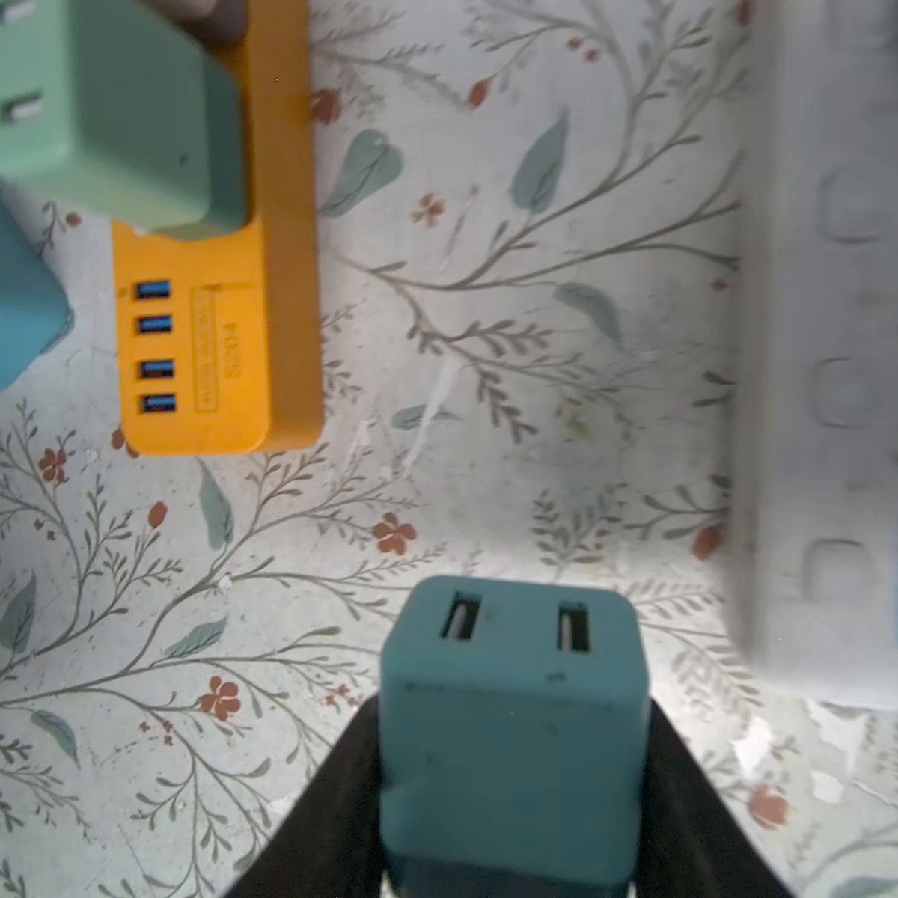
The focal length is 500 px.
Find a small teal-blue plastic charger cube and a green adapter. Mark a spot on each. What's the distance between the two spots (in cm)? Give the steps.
Small teal-blue plastic charger cube: pixel (509, 721), depth ≈ 6.9 cm
Green adapter: pixel (111, 110), depth ≈ 10.4 cm
Gap across the image ≈ 12.9 cm
Depth gap = 10.4 - 6.9 = 3.5 cm
Distance = sqrt(gap across the image^2 + depth gap^2) = sqrt(12.9^2 + 3.5^2) = 13.4 cm
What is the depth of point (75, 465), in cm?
18.9
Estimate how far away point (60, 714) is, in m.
0.193
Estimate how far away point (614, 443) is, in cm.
16.1
